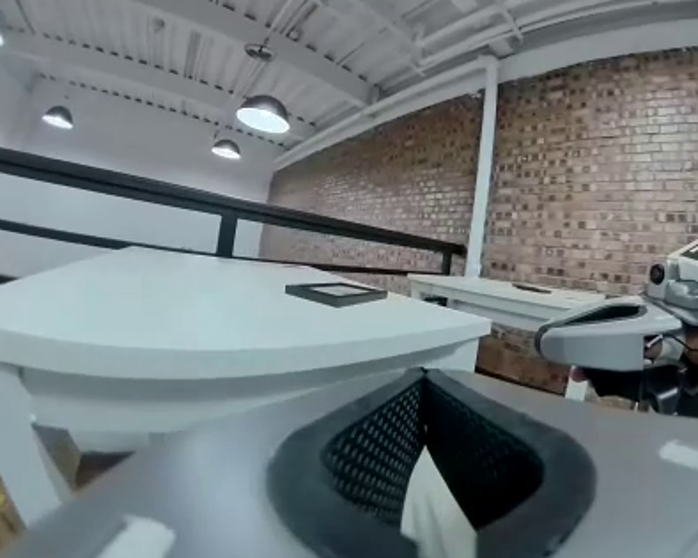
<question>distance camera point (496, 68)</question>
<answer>roughly 5.1 ft</answer>
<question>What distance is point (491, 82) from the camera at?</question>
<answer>roughly 5.2 ft</answer>
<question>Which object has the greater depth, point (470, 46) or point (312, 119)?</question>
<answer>point (312, 119)</answer>
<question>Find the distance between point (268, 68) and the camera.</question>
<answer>roughly 9.9 ft</answer>
